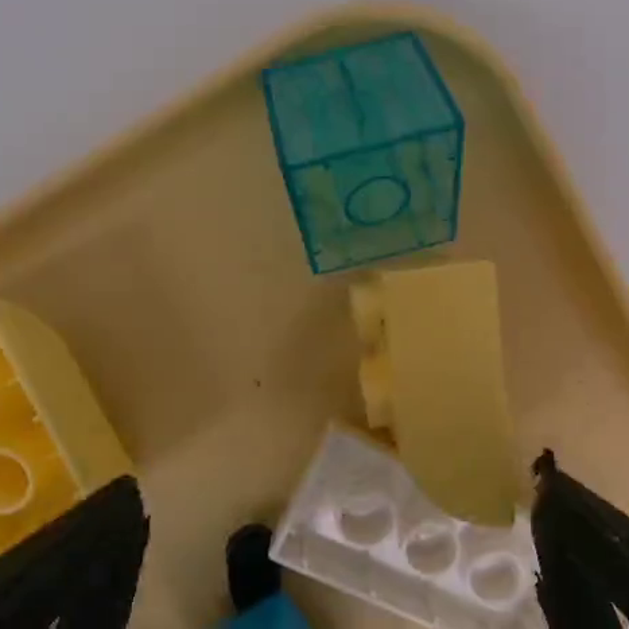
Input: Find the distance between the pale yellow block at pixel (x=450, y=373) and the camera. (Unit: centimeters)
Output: 9 centimeters or so.
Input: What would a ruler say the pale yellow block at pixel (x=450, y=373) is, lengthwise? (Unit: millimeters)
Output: About 44 millimeters.
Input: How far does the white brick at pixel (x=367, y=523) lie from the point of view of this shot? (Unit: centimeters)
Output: Depth: 11 centimeters.
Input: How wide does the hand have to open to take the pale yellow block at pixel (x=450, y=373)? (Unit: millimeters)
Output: My estimate is 26 millimeters.
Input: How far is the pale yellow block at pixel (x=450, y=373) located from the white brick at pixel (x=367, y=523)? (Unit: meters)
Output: Estimated: 0.04 meters.
